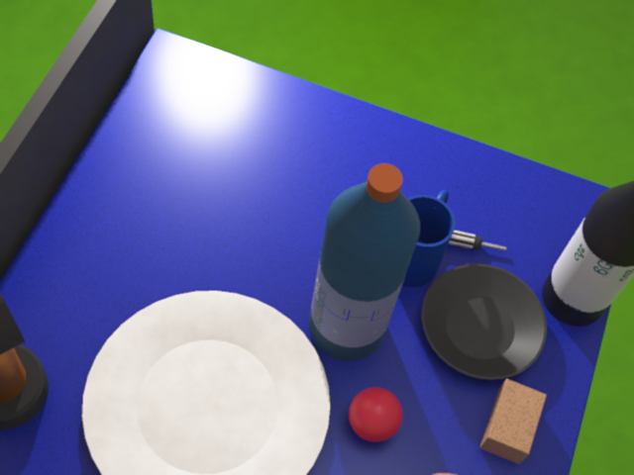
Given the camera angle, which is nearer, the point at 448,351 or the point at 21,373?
the point at 21,373

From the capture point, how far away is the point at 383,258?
881 millimetres

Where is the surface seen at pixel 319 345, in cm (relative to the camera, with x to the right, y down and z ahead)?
(0.3, 12.1, 108.3)

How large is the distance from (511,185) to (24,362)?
620 millimetres

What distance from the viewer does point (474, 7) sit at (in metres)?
2.542

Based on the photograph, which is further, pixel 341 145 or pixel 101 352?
pixel 341 145

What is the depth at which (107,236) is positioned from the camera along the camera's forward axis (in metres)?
1.139

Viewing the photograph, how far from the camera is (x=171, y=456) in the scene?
101.3cm

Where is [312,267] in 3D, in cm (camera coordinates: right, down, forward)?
(-0.5, 3.6, 114.0)

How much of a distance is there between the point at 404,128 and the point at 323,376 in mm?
367

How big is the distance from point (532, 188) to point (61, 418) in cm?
62.8

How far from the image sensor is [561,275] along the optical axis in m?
1.082

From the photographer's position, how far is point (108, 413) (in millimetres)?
1022

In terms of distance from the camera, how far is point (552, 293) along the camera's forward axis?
1.114m

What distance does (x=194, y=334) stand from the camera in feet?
3.542

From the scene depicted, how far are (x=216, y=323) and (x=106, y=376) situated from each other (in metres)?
0.133
